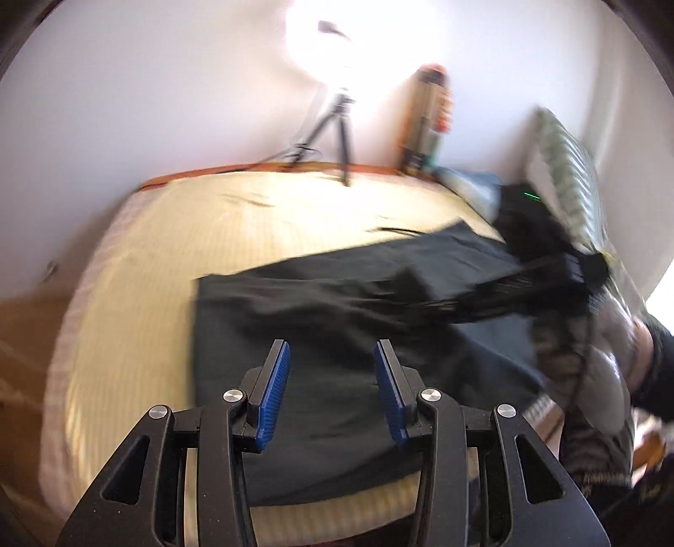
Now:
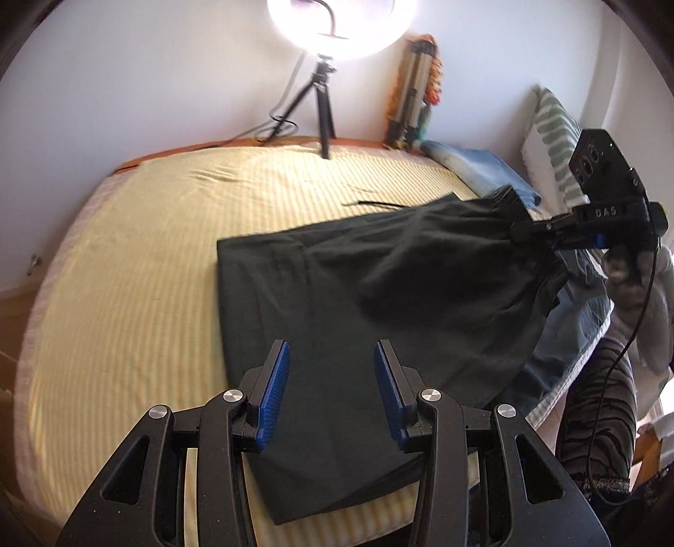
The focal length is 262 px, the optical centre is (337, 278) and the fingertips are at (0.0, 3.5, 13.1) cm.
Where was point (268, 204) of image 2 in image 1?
[299, 229]
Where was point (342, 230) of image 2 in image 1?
[365, 254]
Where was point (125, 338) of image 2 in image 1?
[173, 346]
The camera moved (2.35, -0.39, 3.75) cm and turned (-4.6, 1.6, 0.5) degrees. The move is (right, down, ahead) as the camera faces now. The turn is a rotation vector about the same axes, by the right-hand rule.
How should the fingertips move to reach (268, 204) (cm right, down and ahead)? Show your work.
Same point in image 1: (299, 229)
Lens distortion: too large to triangulate
Depth ≈ 30.8 cm
Right of the camera ≈ -8.6 cm
Down from the camera ≈ -9.2 cm
From the fingertips = (right, down, depth) − fingertips = (-8.6, -9.2, 30.8) − (0.0, 3.5, 13.1) = (-8.6, -12.7, 17.7) cm
Would the fingertips close on that exact spot? no
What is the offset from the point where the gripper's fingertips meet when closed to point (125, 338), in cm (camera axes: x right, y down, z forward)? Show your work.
Same point in image 1: (173, 346)
Lens distortion: too large to triangulate
Depth ≈ 16.0 cm
Right of the camera ≈ -17.6 cm
Down from the camera ≈ 5.0 cm
From the fingertips = (right, down, depth) − fingertips = (-17.6, 5.0, 16.0) − (0.0, 3.5, 13.1) = (-17.6, 1.5, 2.9) cm
Would the fingertips close on that exact spot? no
